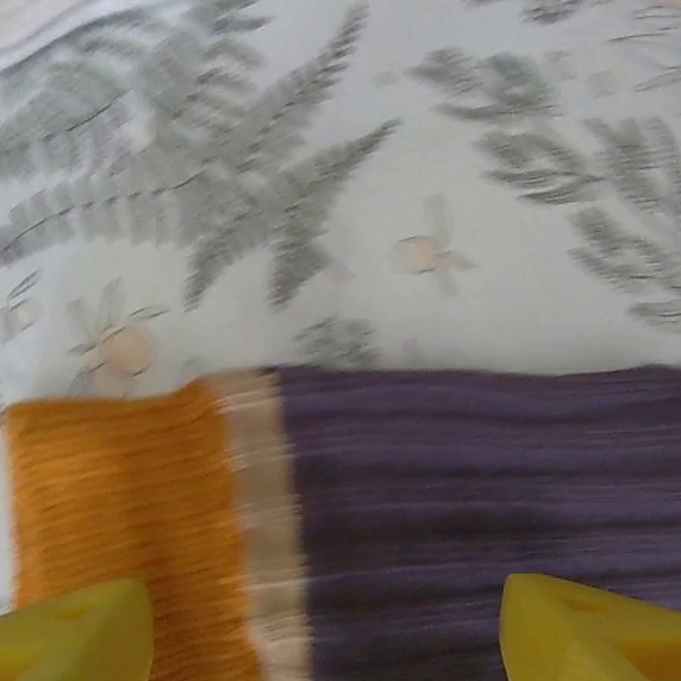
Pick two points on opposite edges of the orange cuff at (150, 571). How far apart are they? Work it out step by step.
Actual span ≈ 4.4 cm
Opposite edges: (17, 587), (245, 561)
Apparent span = √((245 − 17)² + (587 − 561)²) = 229 px
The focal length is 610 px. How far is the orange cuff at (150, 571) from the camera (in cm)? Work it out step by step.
Depth = focal length × actual span / apparent span = 610 × 4.4 / 229 = 11.7 cm
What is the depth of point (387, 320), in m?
0.134
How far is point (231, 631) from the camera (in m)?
0.117
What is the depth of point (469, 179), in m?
0.135
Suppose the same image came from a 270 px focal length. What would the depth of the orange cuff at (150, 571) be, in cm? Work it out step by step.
Depth = focal length × actual span / apparent span = 270 × 4.4 / 229 = 5.2 cm
